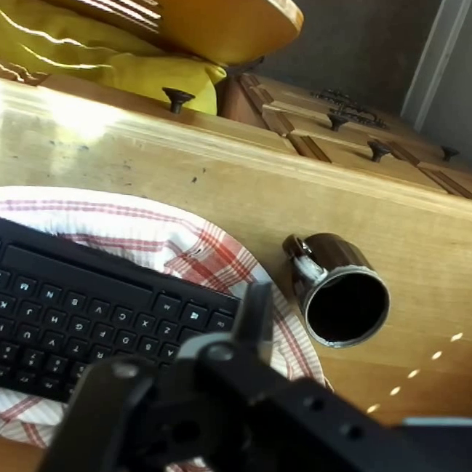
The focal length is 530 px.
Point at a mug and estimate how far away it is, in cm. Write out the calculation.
Pixel: (346, 313)
Endpoints: (321, 233), (359, 343)
Size in the image = √((359 − 321)² + (343 − 233)²) = 116 px
Real size ≈ 10.2 cm
Distance from the camera = focal length × real size / size in the image = 530 × 10.2 / 116 = 46.6 cm
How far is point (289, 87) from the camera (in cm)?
103.4
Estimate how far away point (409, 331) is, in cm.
57.0
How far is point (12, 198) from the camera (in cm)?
41.0
